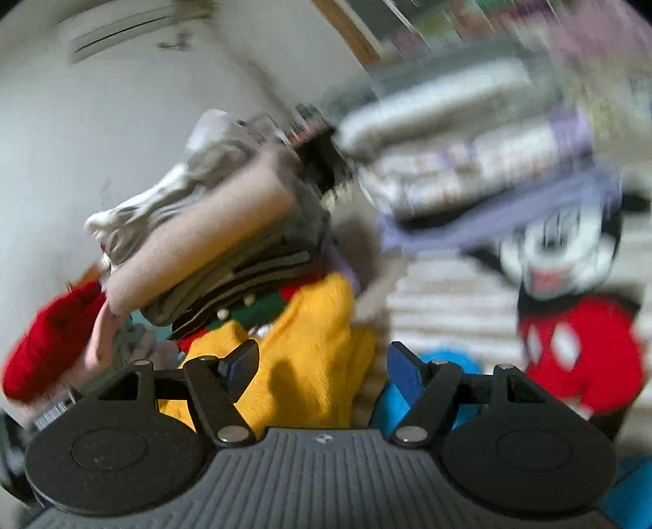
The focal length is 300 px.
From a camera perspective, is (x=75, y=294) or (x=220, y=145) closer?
(x=220, y=145)

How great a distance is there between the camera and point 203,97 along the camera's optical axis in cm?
157.5

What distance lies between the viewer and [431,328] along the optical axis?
235 mm

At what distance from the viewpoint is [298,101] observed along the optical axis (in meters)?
1.858

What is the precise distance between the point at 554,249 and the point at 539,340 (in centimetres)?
9.7

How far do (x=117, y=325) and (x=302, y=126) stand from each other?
5.648 ft

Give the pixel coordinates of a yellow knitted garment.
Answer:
(309, 350)

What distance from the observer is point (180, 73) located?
4.852 ft

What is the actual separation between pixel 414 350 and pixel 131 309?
0.942 ft

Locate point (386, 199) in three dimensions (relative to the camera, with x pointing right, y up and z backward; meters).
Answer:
(0.066, 0.077, -0.300)

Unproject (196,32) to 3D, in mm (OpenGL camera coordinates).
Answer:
(-917, 1765, -1536)

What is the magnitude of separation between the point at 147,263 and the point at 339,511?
0.986 ft

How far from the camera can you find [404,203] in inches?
11.63

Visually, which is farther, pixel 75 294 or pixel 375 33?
pixel 375 33

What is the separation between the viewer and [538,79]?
0.592 ft

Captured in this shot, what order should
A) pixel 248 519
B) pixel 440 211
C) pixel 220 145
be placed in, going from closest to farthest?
pixel 248 519 → pixel 220 145 → pixel 440 211

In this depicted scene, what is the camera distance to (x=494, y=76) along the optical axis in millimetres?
201

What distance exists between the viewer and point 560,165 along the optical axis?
20.5cm
